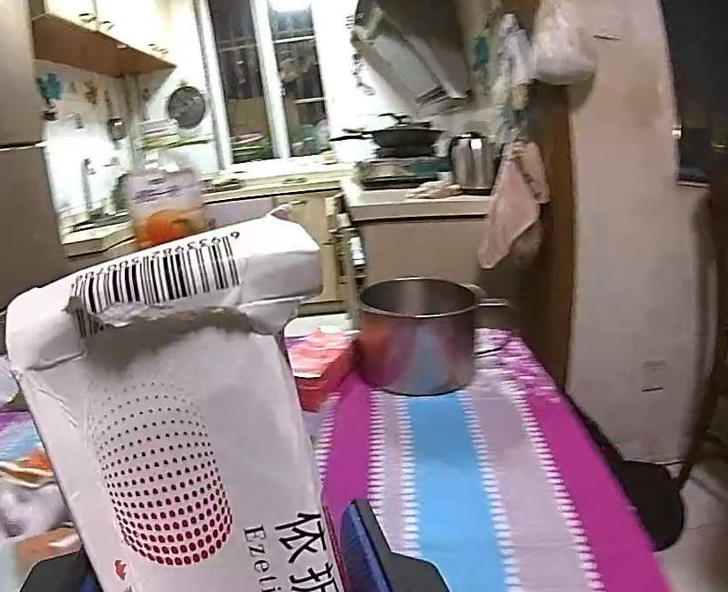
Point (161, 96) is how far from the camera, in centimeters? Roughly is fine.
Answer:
310
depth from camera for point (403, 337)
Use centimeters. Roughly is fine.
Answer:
53
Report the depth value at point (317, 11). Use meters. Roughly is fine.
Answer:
3.14
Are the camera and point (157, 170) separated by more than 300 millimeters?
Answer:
yes
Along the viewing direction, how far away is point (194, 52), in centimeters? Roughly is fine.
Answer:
308
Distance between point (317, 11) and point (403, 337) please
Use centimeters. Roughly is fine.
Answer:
322
